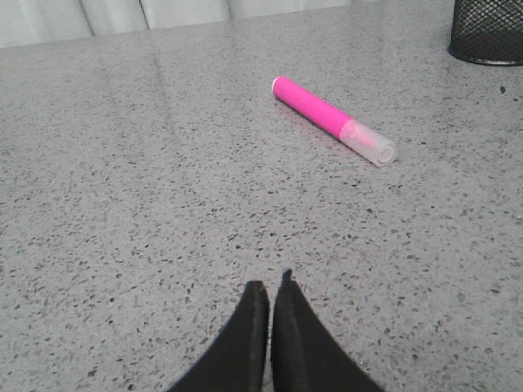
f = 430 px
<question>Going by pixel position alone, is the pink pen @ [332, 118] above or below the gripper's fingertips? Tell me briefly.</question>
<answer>The pink pen @ [332, 118] appears above the gripper's fingertips in the image.</answer>
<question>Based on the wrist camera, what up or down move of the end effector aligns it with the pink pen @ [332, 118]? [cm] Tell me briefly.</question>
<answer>Nudge it 2.0 cm up.</answer>
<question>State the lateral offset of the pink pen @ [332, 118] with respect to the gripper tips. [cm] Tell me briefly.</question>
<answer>From here, 4.1 cm right.</answer>
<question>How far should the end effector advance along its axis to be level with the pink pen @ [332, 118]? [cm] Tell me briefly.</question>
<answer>Roughly 17.0 cm ahead of the tips.</answer>
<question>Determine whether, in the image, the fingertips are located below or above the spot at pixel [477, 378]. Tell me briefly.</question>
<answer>In the image, the fingertips are above the spot at pixel [477, 378].</answer>
